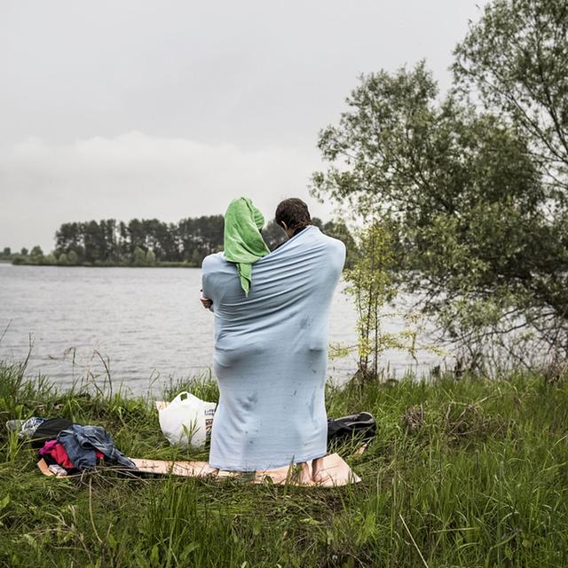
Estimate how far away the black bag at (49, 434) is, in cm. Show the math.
Edges: (33, 447), (68, 420)
Real size ≈ 33.6 cm
Size in the image = √((68 - 33)² + (447 - 420)²) = 44 px
Focal length ≈ 690 px
Depth = focal length · real size / size in the image = 690 · 33.6 / 44 = 526.9 cm
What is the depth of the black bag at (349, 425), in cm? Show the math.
Edges: (327, 431), (376, 424)
Real size ≈ 39.7 cm
Size in the image = √((376 - 327)² + (431 - 424)²) = 49 px
Depth = focal length · real size / size in the image = 690 · 39.7 / 49 = 559.0 cm
